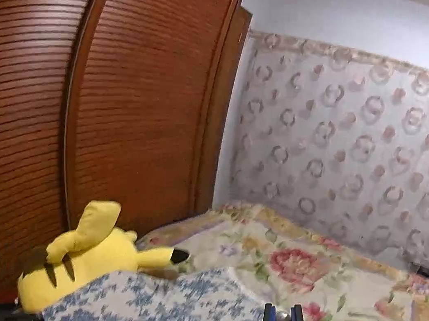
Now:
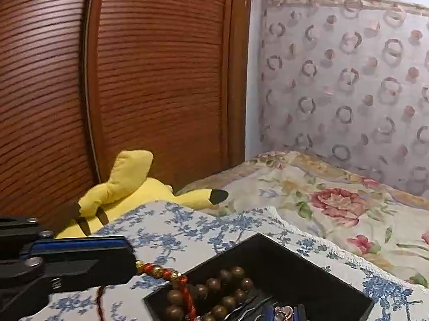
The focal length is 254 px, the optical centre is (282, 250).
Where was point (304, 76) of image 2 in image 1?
[282, 124]
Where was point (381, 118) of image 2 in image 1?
[350, 175]
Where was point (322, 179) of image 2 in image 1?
[283, 238]
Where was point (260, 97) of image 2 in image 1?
[236, 140]
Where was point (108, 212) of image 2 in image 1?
[74, 260]
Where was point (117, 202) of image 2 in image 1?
[83, 251]
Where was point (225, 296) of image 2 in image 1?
out of view
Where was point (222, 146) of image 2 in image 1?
[190, 192]
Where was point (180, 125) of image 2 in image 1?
[152, 168]
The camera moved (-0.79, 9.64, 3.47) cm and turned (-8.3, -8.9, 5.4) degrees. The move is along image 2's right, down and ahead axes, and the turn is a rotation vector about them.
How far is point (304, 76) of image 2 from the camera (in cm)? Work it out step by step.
In image 1: (282, 124)
Lens distortion: too large to triangulate
Depth ≈ 168.0 cm
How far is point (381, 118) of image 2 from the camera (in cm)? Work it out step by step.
In image 1: (350, 175)
Lens distortion: too large to triangulate
Depth ≈ 162.0 cm
